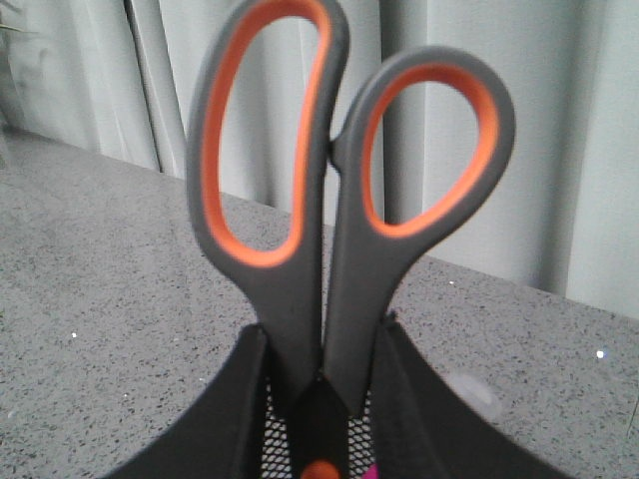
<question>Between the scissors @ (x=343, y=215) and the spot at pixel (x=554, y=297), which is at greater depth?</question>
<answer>The farther one is the spot at pixel (x=554, y=297).</answer>
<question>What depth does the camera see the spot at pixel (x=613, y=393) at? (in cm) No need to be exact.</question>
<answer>It's 28cm away.</answer>
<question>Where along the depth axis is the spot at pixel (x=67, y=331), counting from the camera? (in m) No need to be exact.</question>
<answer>That's 0.34m.</answer>
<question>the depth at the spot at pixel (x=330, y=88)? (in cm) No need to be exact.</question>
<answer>The spot at pixel (x=330, y=88) sits about 12cm away.</answer>
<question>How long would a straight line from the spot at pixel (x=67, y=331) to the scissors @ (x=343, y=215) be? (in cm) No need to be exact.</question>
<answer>Best guess: 29cm.</answer>
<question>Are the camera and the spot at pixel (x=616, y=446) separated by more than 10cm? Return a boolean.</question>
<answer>True</answer>
